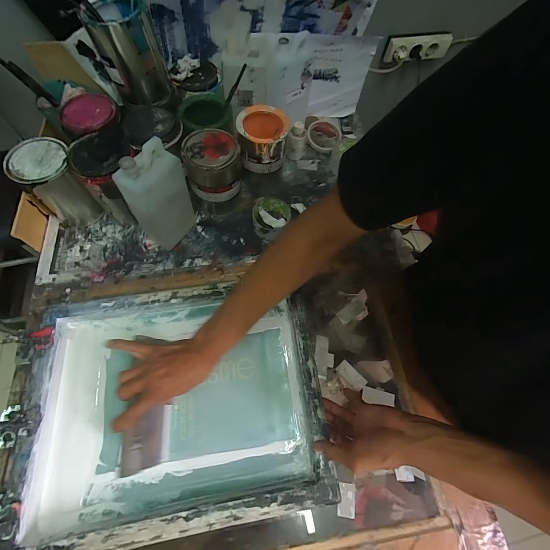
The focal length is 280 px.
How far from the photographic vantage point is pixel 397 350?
0.54 metres

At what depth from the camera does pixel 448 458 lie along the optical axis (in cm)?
33.2

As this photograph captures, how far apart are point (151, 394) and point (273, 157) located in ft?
1.59

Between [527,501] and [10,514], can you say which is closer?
[527,501]

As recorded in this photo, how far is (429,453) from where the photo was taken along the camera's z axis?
13.25 inches

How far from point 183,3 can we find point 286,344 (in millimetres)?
673

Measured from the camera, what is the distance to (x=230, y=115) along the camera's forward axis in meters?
0.57

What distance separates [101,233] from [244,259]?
1.055 feet

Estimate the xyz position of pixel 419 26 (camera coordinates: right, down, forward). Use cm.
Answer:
(47.7, -82.4, 88.4)

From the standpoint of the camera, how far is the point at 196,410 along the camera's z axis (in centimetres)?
47.9

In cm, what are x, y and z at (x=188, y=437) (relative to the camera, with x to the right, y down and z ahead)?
(-14.1, 26.2, 46.2)

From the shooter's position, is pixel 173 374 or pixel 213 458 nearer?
pixel 173 374

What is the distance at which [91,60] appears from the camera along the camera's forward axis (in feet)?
1.91

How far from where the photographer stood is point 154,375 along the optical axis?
1.280 ft

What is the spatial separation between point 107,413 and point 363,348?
458 mm

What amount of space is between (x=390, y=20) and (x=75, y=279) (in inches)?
47.20

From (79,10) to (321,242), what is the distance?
0.54 m

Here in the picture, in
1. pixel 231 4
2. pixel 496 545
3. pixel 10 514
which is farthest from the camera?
pixel 231 4

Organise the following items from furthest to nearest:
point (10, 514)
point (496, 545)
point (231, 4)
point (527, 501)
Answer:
point (231, 4) → point (496, 545) → point (10, 514) → point (527, 501)

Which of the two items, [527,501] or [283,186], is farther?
[283,186]

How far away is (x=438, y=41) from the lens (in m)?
0.78

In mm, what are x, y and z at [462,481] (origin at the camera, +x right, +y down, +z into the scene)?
(210, 230, 326)

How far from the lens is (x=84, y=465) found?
439mm
